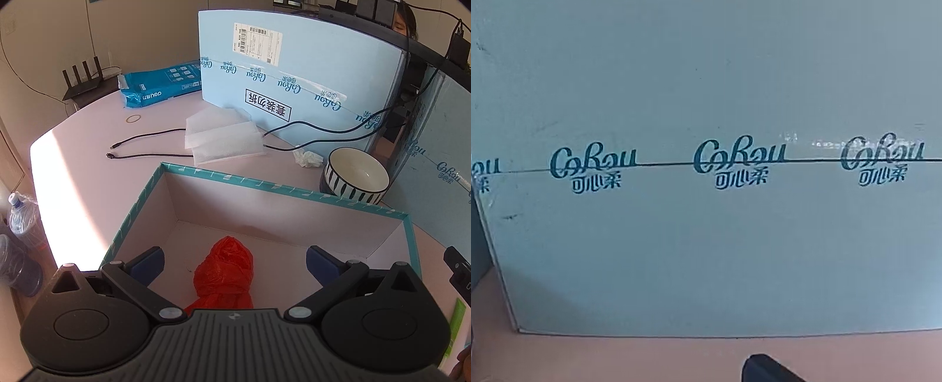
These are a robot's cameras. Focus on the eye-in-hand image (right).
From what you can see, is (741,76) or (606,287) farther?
(606,287)

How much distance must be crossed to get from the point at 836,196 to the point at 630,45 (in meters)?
0.149

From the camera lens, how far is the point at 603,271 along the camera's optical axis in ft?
1.108

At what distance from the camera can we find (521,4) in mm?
264

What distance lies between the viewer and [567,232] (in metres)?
0.324

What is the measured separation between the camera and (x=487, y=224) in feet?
1.060

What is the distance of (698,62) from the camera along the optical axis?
278mm

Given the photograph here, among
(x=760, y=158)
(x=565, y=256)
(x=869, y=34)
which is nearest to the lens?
(x=869, y=34)

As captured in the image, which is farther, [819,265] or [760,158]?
[819,265]

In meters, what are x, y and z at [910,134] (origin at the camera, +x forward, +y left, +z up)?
(0.292, -0.123, 0.035)

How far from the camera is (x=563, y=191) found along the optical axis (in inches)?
12.26

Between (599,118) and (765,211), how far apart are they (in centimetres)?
11.3

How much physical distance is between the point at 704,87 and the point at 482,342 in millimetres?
253

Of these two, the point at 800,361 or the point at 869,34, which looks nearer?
the point at 869,34

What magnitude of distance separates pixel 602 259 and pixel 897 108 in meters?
0.208

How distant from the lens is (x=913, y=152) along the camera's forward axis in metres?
0.297

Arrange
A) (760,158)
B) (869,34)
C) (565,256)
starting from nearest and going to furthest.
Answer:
(869,34)
(760,158)
(565,256)

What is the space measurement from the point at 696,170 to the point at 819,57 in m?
0.097

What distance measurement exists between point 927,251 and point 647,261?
0.188 metres

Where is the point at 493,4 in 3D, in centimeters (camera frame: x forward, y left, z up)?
(26.3, 11.5, 10.8)

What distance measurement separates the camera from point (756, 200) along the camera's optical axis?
31.2 centimetres

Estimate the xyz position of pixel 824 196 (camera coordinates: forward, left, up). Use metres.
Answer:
(0.310, -0.072, -0.002)

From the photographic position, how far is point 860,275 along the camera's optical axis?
1.103 feet
